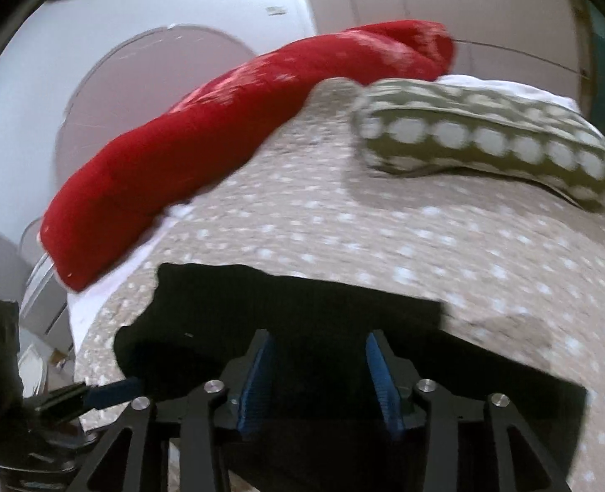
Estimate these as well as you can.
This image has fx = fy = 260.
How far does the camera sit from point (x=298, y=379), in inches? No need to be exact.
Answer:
6 in
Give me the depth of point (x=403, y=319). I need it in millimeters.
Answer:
145 mm
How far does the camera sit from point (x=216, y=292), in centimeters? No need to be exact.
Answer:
21 cm
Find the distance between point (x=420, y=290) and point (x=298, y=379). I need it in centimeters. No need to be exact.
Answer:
12 cm
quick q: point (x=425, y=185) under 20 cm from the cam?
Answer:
no
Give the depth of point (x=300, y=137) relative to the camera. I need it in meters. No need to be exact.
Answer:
0.47 m
